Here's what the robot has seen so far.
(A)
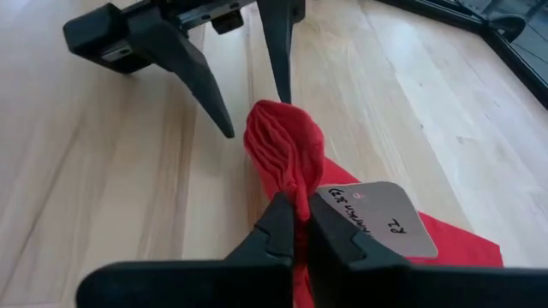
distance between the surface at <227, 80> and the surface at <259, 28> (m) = 0.104
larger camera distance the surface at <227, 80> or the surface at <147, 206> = surface at <227, 80>
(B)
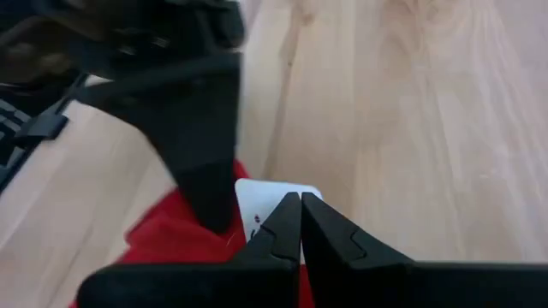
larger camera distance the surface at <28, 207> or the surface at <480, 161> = surface at <28, 207>
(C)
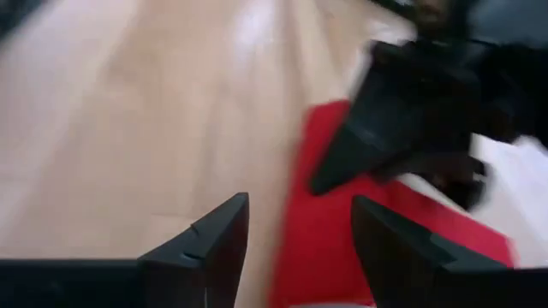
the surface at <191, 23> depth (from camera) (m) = 0.232
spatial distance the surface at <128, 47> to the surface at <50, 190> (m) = 0.112
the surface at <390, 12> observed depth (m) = 0.475
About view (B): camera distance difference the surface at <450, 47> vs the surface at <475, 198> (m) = 0.054
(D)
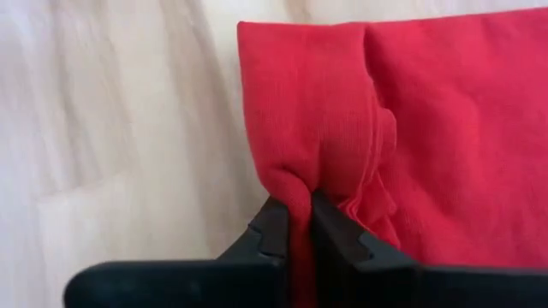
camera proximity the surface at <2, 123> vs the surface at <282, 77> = surface at <282, 77>
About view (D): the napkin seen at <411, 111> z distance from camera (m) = 0.117
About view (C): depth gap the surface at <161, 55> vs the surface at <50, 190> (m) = 0.076
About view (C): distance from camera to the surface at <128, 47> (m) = 0.188
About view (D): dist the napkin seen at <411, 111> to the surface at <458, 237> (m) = 0.054
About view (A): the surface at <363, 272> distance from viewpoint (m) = 0.051
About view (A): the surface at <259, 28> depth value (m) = 0.314
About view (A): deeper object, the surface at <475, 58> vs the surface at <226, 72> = surface at <475, 58>
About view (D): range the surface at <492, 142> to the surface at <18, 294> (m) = 0.208
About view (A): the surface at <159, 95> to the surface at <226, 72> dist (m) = 0.067
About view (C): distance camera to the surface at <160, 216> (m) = 0.133
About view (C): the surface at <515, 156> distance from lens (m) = 0.339
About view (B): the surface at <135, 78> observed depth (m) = 0.095
